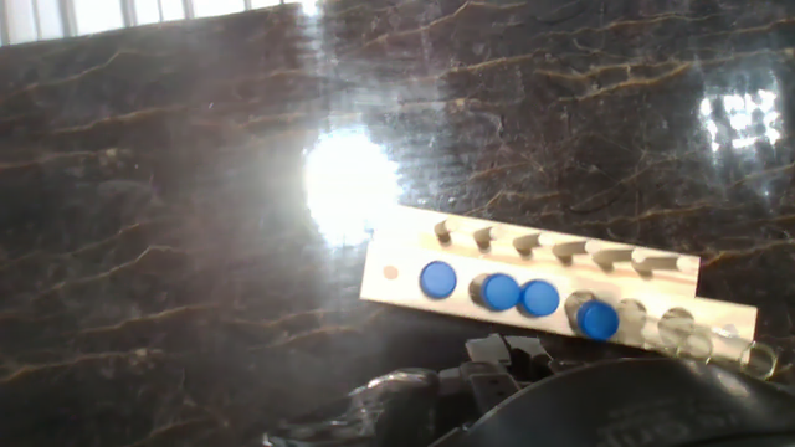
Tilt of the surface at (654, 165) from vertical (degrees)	90
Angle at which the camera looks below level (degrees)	87
